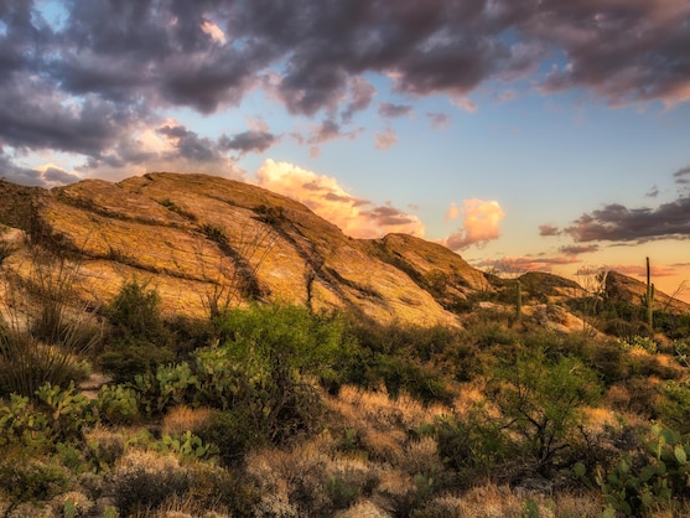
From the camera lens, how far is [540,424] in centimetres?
921

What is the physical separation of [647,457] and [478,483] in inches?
105

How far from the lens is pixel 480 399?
48.3ft

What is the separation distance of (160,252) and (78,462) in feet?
54.5

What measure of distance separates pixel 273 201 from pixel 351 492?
1132 inches

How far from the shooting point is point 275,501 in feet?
22.7

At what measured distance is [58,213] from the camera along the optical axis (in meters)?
21.4

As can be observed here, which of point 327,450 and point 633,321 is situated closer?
point 327,450

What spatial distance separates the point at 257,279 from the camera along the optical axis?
24008 millimetres

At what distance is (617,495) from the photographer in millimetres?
6588

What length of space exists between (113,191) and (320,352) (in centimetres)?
2098

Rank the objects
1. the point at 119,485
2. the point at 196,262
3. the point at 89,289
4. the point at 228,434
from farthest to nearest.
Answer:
the point at 196,262
the point at 89,289
the point at 228,434
the point at 119,485

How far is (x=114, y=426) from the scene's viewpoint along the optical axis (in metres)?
8.93

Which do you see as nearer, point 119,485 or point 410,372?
point 119,485

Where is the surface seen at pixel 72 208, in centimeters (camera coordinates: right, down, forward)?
(-1273, -234, 2253)

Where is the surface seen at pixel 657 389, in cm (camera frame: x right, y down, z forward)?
(1029, 431, 1609)

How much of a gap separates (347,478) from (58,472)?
4.21 metres

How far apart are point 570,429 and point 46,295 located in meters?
12.1

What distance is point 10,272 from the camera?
15706 mm

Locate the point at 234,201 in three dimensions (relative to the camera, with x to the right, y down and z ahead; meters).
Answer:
(-7.11, -3.71, 31.19)

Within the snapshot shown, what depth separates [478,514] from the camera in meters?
6.46

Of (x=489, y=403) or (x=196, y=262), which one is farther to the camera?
(x=196, y=262)

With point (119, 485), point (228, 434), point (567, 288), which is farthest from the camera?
point (567, 288)
